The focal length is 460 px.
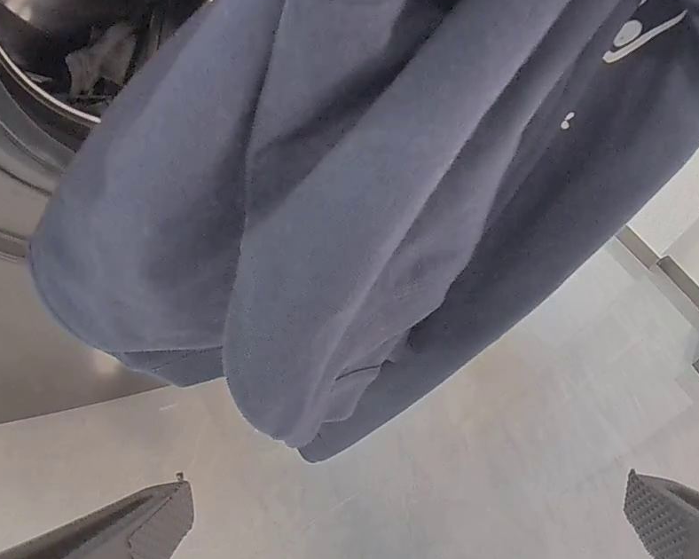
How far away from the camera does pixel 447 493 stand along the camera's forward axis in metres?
0.64

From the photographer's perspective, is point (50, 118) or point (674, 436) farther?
point (674, 436)

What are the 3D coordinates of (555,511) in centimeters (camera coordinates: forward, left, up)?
(69.9, -34.5, -40.5)

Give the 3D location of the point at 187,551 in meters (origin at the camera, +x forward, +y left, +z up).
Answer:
(0.435, 0.172, -0.282)

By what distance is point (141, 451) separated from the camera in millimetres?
487

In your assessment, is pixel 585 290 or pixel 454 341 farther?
pixel 585 290

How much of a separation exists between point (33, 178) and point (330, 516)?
0.48 metres

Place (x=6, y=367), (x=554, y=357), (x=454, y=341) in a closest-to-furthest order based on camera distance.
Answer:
(x=454, y=341)
(x=6, y=367)
(x=554, y=357)

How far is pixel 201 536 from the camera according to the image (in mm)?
453

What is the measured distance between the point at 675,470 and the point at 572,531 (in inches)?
21.08

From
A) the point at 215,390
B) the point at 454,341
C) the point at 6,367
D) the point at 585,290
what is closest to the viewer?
the point at 454,341

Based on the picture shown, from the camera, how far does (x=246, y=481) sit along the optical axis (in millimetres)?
524

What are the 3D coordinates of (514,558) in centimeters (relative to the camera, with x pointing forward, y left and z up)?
(59.9, -23.6, -41.8)

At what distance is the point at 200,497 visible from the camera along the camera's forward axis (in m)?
0.48

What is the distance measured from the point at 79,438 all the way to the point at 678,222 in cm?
251.1

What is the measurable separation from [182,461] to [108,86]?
1.305 feet

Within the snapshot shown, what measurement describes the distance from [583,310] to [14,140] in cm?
146.6

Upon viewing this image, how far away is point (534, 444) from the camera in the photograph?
0.80 metres

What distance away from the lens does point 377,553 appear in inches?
20.77

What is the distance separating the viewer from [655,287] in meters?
2.00

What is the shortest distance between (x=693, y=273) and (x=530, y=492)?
88.69 inches

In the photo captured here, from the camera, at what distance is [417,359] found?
0.873ft

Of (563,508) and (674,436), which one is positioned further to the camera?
(674,436)
